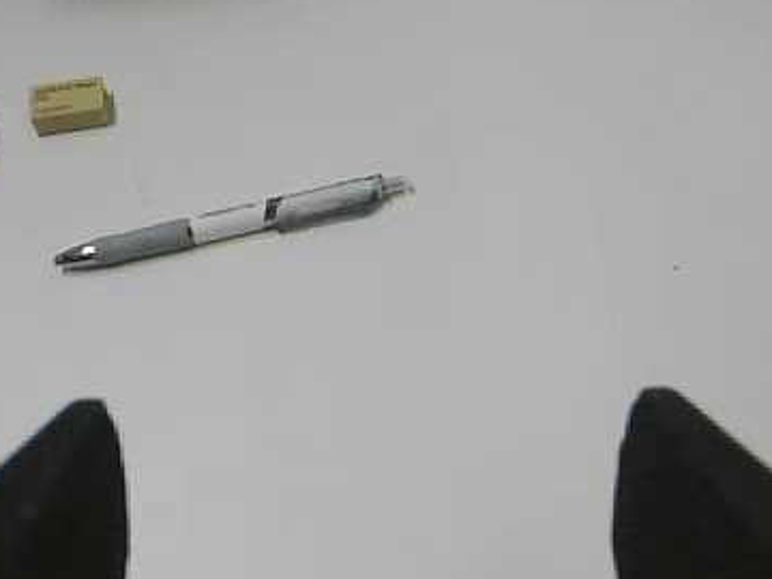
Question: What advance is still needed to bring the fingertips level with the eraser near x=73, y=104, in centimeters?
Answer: Moving straight along its axis, the tool tip reaches the level of the eraser near x=73, y=104 after 35.2 centimeters.

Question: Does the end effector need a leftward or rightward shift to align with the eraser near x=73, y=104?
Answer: The lateral correction needed for the eraser near x=73, y=104 is to the left.

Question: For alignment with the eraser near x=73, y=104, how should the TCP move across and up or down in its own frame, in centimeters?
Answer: In gripper coordinates, pointing the fingers straight at the eraser near x=73, y=104 calls for a shift of 12.6 centimeters left and 5.7 centimeters down.

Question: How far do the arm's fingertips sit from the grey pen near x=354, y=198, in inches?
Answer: The grey pen near x=354, y=198 sits 12.4 inches from the gripper's fingertips.

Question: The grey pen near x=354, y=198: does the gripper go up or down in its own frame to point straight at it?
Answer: For pointing at the grey pen near x=354, y=198, the required vertical shift in gripper coordinates is down.

